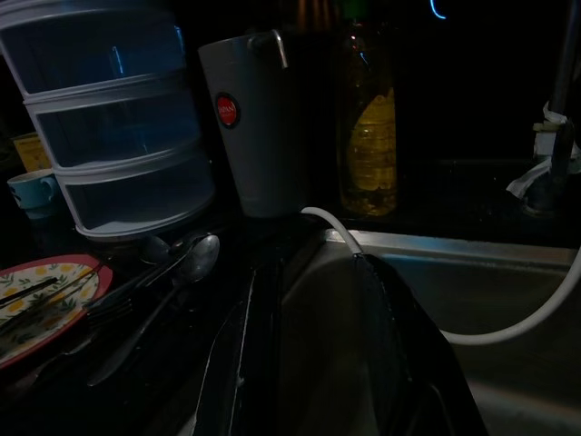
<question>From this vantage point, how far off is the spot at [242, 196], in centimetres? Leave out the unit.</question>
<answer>50.7</answer>
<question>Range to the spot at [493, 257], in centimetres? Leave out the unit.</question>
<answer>39.2</answer>
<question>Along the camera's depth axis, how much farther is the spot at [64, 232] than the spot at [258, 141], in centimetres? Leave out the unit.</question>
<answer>11.0</answer>
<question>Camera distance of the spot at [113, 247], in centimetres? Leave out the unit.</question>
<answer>48.9</answer>
